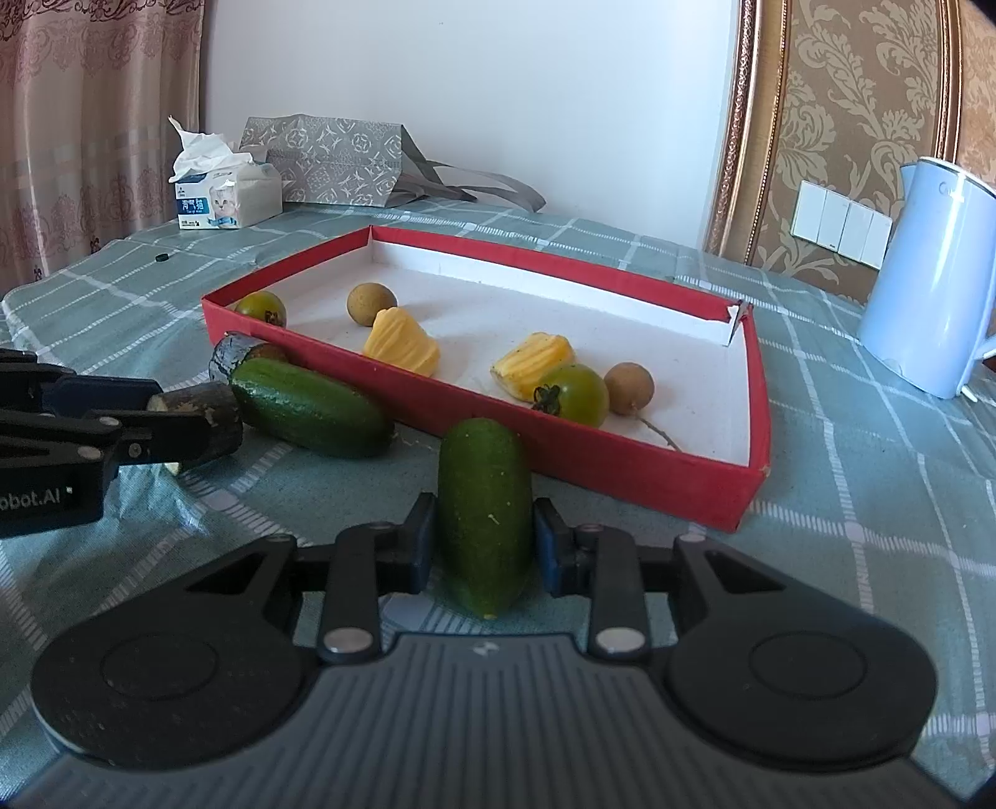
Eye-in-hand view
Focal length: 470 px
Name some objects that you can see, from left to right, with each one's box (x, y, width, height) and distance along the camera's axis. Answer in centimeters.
- dark brown root vegetable: [146, 381, 97, 94], 16.8 cm
- tissue pack: [175, 162, 108, 67], 48.5 cm
- red and white box: [202, 226, 569, 305], 33.4 cm
- dark brown root vegetable: [208, 332, 81, 51], 20.4 cm
- green tomato: [235, 291, 51, 36], 24.3 cm
- gray patterned bag: [240, 115, 305, 97], 55.5 cm
- yellow pineapple piece: [362, 307, 78, 69], 23.1 cm
- yellow pineapple piece: [491, 332, 84, 70], 22.4 cm
- green tomato: [533, 363, 76, 65], 19.6 cm
- white wall switch: [791, 181, 36, 60], 51.6 cm
- white wall switch: [816, 190, 34, 61], 50.3 cm
- white wall switch: [837, 201, 37, 61], 51.3 cm

